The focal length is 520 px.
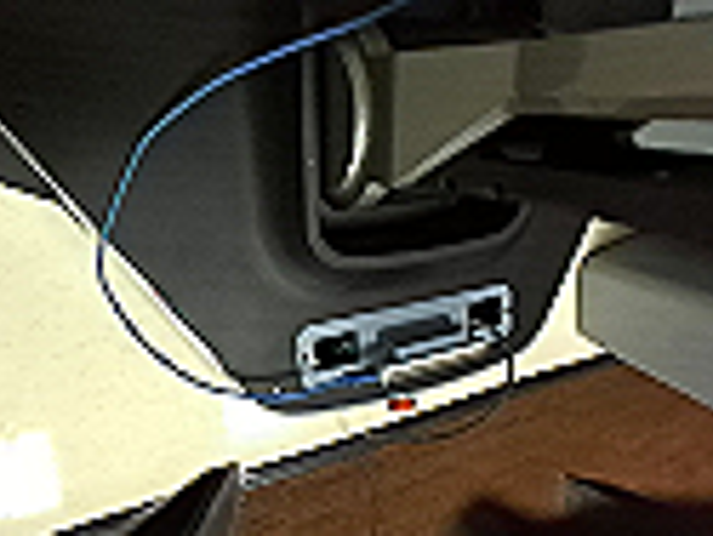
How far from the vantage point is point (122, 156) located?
344 mm

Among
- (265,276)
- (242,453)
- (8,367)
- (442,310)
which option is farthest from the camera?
(242,453)

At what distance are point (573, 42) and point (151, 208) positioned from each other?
0.279m

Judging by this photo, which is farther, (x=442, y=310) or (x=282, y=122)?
(x=442, y=310)

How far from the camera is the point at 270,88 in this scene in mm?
365

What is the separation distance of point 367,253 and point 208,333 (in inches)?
5.46

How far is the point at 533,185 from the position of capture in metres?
0.258

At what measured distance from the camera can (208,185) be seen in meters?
0.372

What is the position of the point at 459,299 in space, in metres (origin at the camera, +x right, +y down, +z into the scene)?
(0.095, 0.029, 0.495)

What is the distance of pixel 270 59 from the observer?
0.327 metres

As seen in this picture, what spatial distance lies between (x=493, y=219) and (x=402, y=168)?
20.1 cm

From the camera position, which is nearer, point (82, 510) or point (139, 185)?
point (139, 185)

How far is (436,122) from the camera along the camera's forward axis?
28.6cm

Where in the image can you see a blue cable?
(111, 225)

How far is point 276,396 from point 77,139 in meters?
0.247

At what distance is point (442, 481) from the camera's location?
1.048m

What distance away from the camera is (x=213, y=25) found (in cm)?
34.7

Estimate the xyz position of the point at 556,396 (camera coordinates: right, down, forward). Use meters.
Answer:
(0.438, 0.285, 1.188)
